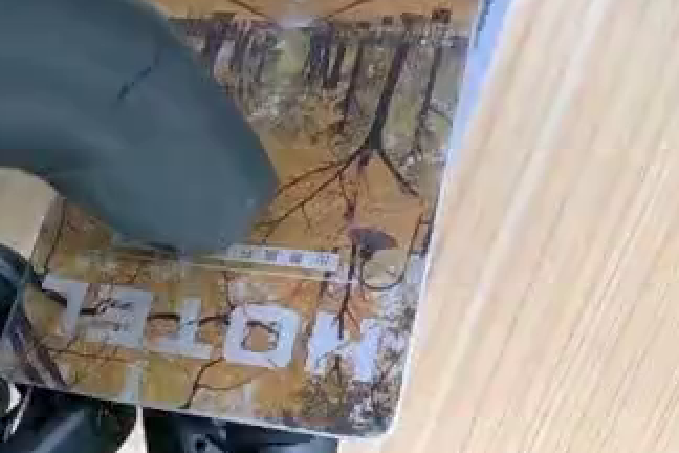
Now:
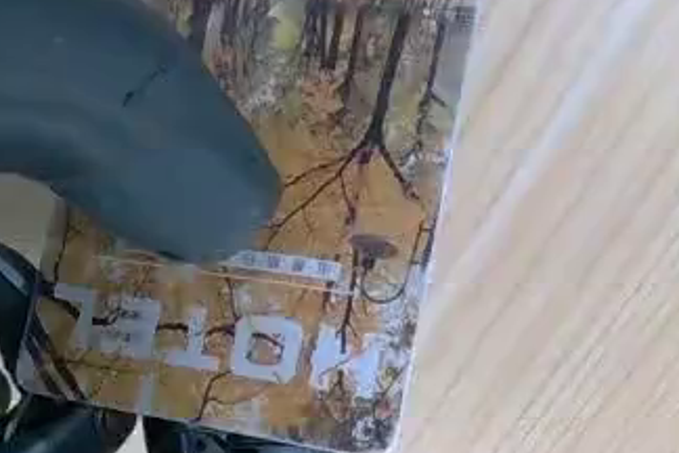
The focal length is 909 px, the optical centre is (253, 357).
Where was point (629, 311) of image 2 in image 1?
[632, 248]
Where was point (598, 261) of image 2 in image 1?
[603, 212]
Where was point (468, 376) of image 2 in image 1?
[521, 326]
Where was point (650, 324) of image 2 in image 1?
[649, 255]
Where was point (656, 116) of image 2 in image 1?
[627, 90]
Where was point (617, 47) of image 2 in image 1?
[590, 41]
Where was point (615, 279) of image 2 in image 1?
[618, 225]
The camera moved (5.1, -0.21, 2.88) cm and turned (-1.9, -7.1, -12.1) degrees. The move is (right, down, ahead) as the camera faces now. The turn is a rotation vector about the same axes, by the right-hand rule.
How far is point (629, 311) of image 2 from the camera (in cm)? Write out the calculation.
Same point in image 1: (632, 248)
Lens distortion: small
Without the rotation = (632, 248) rotated by (1.9, 7.1, 12.1) degrees = (792, 309)
Disparity in x = 792 - 629 = 163 px
Pixels from centre = 792 - 253 = 539 px
Depth = (focal length · move right - pixels from centre · move ahead) / disparity = (909 · 5.1 - 539 · 2.88) / 163 = (4635.9 - 1552.32) / 163 = 3083.58 / 163 = 18.9 cm
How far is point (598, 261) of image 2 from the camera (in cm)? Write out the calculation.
Same point in image 1: (603, 212)
Lens distortion: small
Without the rotation = (603, 212) rotated by (1.9, 7.1, 12.1) degrees = (769, 266)
Disparity in x = 769 - 598 = 171 px
Pixels from centre = 769 - 253 = 516 px
Depth = (focal length · move right - pixels from centre · move ahead) / disparity = (909 · 5.1 - 516 · 2.88) / 171 = (4635.9 - 1486.08) / 171 = 3149.82 / 171 = 18.4 cm
